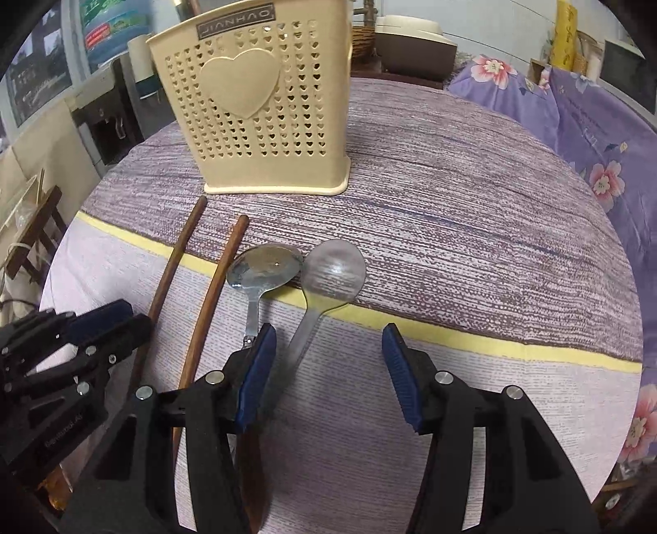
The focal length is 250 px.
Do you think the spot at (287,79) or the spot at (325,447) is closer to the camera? spot at (325,447)
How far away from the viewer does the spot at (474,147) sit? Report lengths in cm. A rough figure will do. 25
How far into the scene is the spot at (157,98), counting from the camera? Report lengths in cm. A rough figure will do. 58
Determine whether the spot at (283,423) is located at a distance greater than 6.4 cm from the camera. Yes.
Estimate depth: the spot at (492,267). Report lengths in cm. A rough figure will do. 15
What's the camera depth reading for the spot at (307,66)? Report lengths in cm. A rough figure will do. 11
